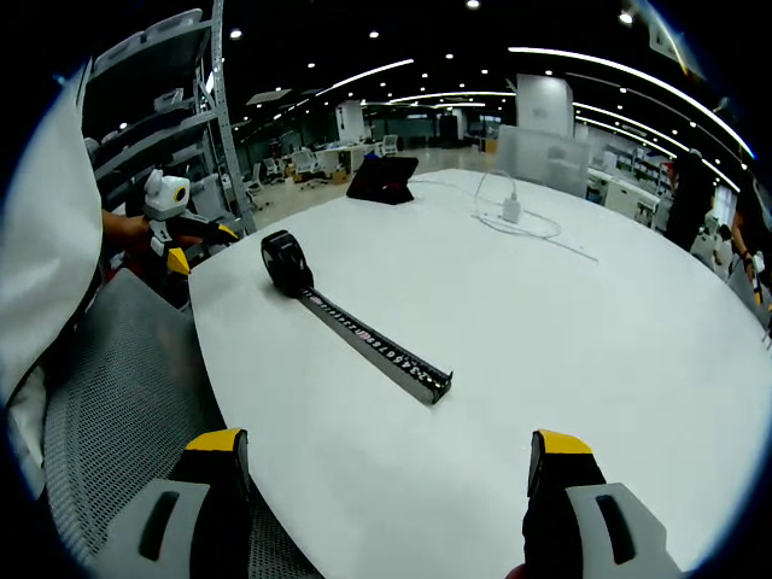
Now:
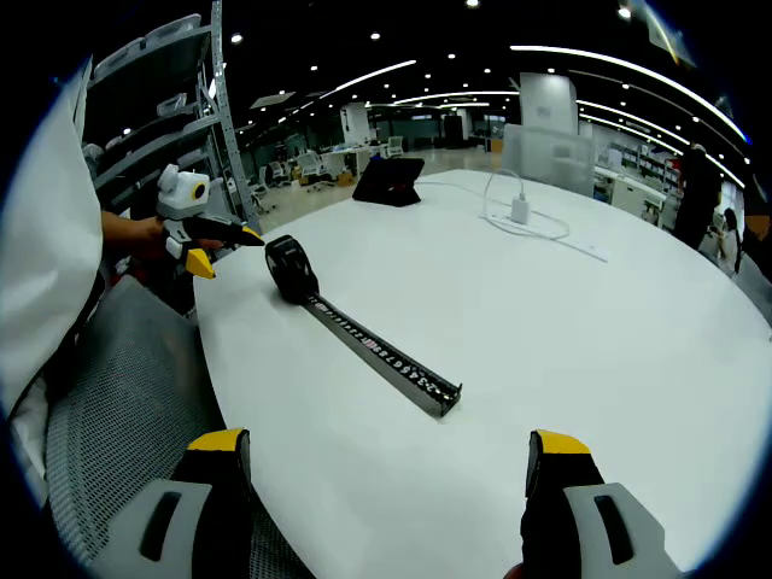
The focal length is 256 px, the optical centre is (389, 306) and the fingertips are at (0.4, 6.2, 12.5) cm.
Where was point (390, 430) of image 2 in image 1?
[383, 417]
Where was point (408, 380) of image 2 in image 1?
[400, 369]
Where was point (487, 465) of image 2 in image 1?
[479, 452]
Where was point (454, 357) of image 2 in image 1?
[448, 350]
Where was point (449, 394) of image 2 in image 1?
[441, 382]
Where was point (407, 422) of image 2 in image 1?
[399, 411]
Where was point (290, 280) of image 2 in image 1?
[285, 274]
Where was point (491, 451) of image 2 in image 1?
[483, 439]
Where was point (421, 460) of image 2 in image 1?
[414, 446]
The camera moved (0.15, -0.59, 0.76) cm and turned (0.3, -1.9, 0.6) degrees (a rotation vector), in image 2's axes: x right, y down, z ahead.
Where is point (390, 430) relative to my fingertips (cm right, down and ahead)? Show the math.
In image 1: (383, 417)
Lens distortion: too large to triangulate
Depth ≈ 18.6 cm
Right of the camera ≈ 0.0 cm
Down from the camera ≈ 9.8 cm
Offset = (right, down, depth) - fingertips = (0.0, 9.8, 18.6) - (0.4, 6.2, 12.5) = (-0.4, 3.6, 6.1) cm
Is that point where the fingertips would close? no
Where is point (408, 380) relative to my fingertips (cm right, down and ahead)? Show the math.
In image 1: (400, 369)
Lens distortion: small
Corrected for the turn = (400, 369) rotated by (-0.3, 1.9, -0.6) degrees = (409, 370)
Disparity in y = 370 - 380 = -10 px
Pixels from centre = 370 - 306 = 64 px
Depth = (focal length × move down - pixels from centre × move ahead) / disparity = (256 × (-0.59) - 64 × 0.76) / (-10) = (-151.04 - 48.64) / (-10) = -199.68 / (-10) = 20.0 cm
Right of the camera ≈ 1.5 cm
Down from the camera ≈ 6.0 cm
Offset = (right, down, depth) - fingertips = (1.5, 6.0, 20.0) - (0.4, 6.2, 12.5) = (1.1, -0.2, 7.5) cm
Is that point where the fingertips would close? no
